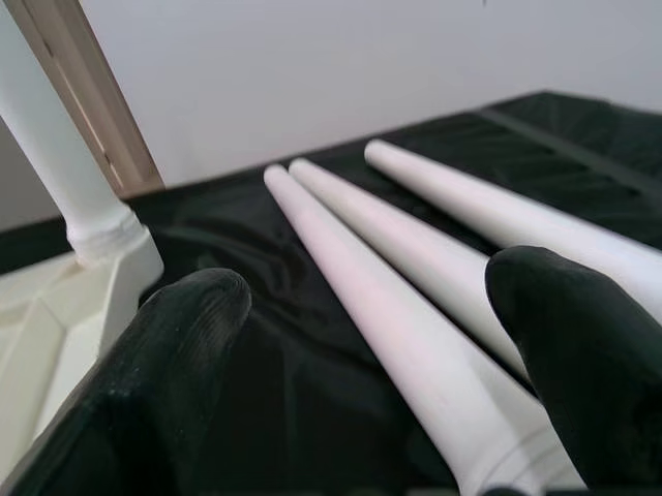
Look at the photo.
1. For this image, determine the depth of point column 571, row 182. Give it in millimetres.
364
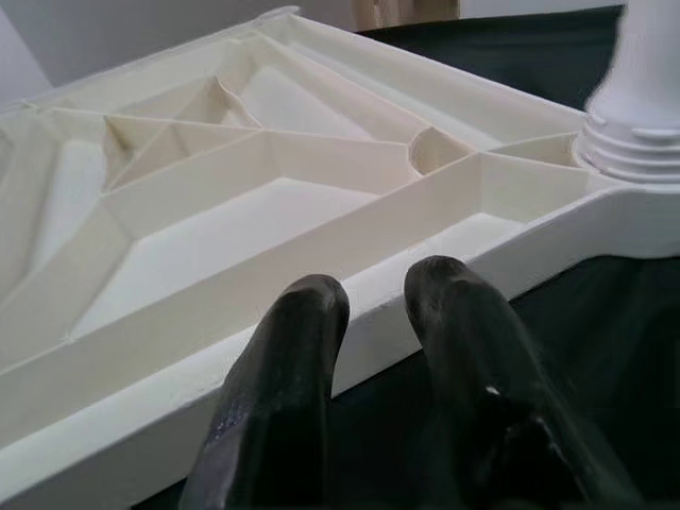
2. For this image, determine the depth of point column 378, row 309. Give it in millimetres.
109
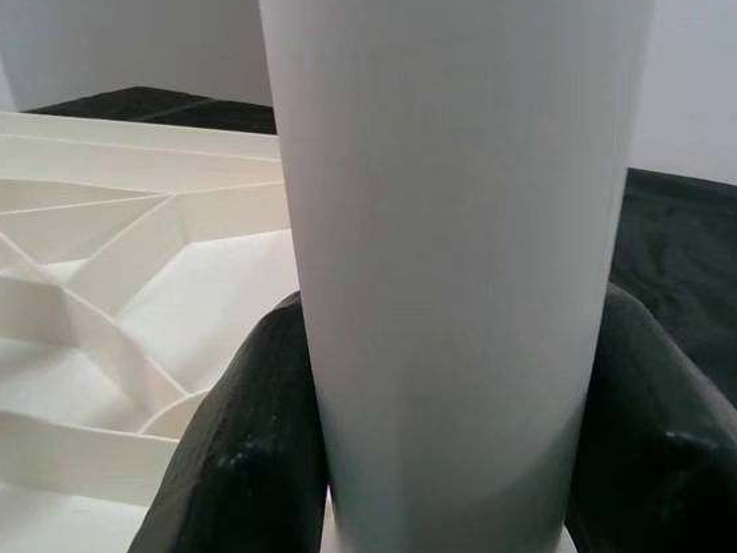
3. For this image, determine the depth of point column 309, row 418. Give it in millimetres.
65
